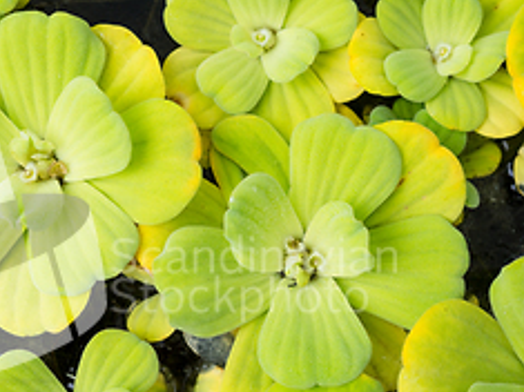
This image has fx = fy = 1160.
Depth to the water lettuce rosette near <324, 248>, please. (in centimetres)
Answer: I'd estimate 41.1 cm.
Let's figure out how wide the water lettuce rosette near <324, 248> is. (in centimetres)
Answer: It measures about 11.2 cm.
